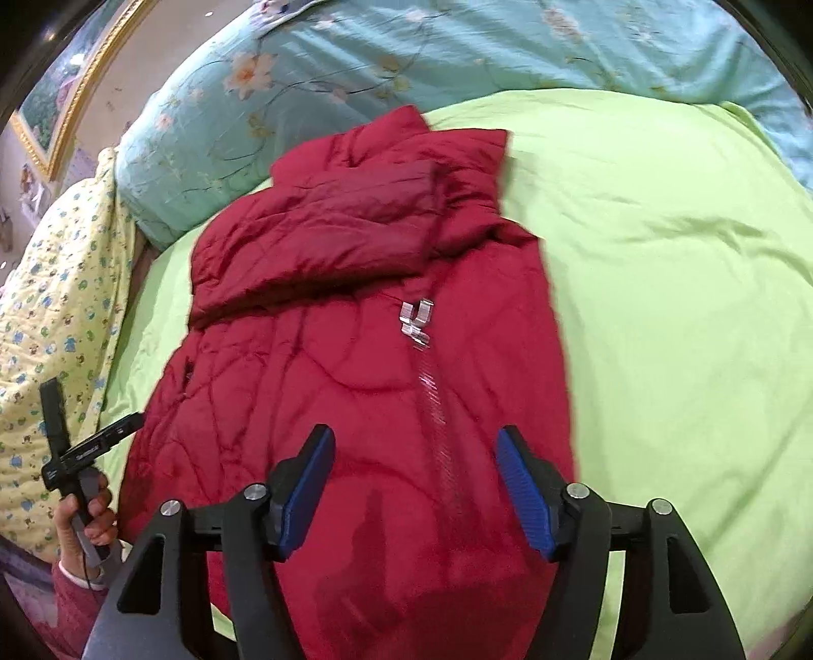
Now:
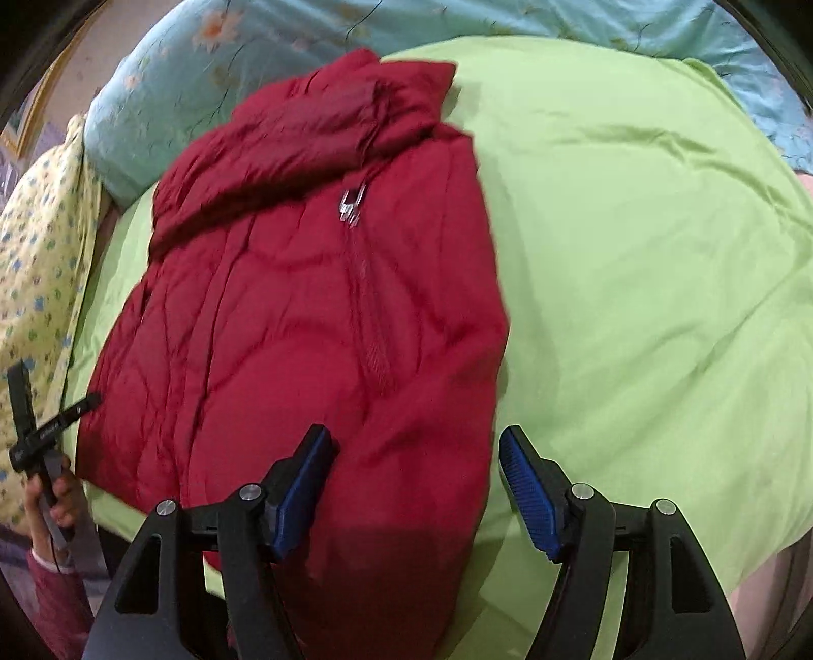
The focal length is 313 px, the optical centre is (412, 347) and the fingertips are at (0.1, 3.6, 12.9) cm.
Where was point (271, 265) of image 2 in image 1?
[329, 378]
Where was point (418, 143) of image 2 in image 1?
[483, 244]
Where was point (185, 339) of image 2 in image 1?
[238, 437]
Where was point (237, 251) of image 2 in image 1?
[288, 350]
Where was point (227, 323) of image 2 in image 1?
[285, 435]
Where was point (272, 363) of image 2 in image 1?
[341, 491]
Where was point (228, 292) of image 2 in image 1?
[283, 398]
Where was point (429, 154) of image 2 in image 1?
[495, 258]
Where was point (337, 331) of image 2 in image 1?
[412, 474]
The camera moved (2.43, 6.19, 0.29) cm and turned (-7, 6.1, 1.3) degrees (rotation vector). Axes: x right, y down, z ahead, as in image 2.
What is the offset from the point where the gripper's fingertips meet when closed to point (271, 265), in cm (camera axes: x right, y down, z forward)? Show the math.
Same point in image 1: (329, 378)
Lens distortion: too large to triangulate
Depth ≈ 21.9 cm
Right of the camera ≈ -10.9 cm
Down from the camera ≈ -6.3 cm
Offset = (right, down, depth) − fingertips = (-10.9, -6.3, 21.9) − (0.1, 3.6, 12.9) = (-11.0, -9.9, 9.0) cm
Between the fingers? no
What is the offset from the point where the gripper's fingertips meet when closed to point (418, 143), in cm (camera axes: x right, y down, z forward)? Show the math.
Same point in image 1: (483, 244)
Lens distortion: too large to triangulate
Depth ≈ 22.4 cm
Right of the camera ≈ 0.6 cm
Down from the camera ≈ -17.2 cm
Offset = (right, down, depth) − fingertips = (0.6, -17.2, 22.4) − (0.1, 3.6, 12.9) = (0.5, -20.8, 9.5) cm
Between the fingers? no
